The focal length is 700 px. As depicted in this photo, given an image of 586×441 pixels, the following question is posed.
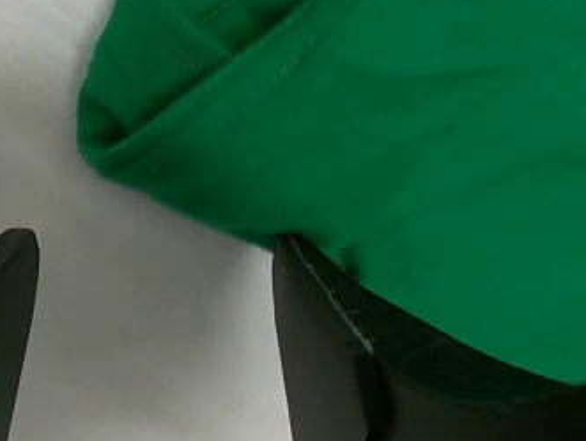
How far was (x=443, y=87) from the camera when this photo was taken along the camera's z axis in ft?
0.496

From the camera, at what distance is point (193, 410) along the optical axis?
0.183m

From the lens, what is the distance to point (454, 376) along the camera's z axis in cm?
7.8

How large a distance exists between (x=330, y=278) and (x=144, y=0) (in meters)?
0.067

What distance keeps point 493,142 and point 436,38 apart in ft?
0.092

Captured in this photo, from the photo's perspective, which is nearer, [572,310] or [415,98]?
[415,98]

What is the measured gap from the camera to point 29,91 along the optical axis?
0.143 m

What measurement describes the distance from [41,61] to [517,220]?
114mm

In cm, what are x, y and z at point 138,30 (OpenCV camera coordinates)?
(-3.1, -3.8, 13.6)

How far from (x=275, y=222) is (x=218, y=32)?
4.4 centimetres

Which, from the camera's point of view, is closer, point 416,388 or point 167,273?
point 416,388

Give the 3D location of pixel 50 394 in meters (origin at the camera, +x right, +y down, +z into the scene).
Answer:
(-0.061, 0.044, 0.172)

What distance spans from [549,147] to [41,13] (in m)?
0.115

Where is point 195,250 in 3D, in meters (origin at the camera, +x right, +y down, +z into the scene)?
(-0.023, 0.007, 0.166)

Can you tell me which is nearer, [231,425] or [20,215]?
[20,215]

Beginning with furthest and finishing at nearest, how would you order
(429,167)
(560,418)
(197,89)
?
(429,167) > (197,89) > (560,418)

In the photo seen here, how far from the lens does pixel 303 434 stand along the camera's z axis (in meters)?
0.119

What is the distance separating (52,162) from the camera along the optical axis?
150mm

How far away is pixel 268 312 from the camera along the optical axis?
0.176m

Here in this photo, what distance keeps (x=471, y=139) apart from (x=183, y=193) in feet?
0.210

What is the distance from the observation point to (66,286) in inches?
6.38

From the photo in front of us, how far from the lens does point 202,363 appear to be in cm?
17.8

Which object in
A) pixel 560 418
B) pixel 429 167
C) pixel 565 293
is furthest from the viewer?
pixel 565 293
